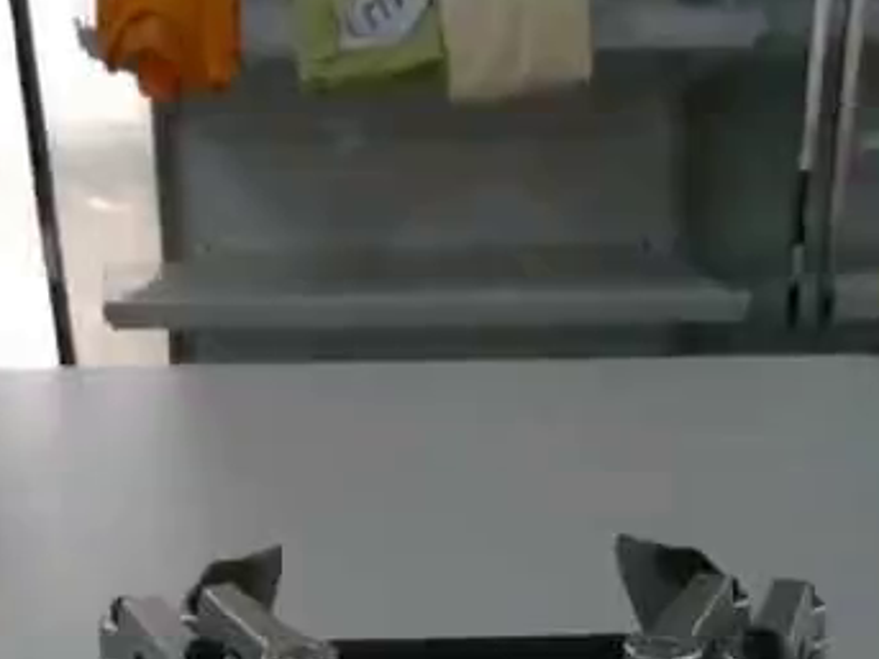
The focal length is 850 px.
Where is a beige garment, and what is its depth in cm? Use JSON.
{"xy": [518, 6], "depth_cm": 107.8}
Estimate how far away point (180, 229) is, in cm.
153.2
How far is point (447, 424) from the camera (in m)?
0.52
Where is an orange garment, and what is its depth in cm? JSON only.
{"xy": [165, 14], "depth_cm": 107.3}
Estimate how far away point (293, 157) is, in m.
1.49
